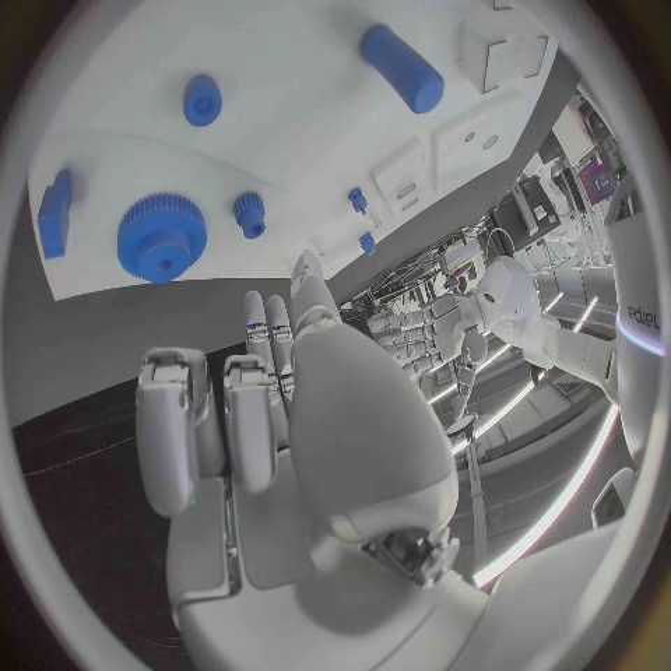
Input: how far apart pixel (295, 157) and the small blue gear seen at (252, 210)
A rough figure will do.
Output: 4 centimeters
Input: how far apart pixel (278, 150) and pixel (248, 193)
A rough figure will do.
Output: 4 centimeters
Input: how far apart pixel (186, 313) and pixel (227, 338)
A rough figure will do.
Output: 20 centimeters
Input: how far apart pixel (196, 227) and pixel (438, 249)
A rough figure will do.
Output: 74 centimeters
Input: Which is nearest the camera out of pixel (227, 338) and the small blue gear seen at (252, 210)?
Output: the small blue gear seen at (252, 210)
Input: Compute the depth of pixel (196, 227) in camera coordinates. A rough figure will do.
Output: 10 centimeters
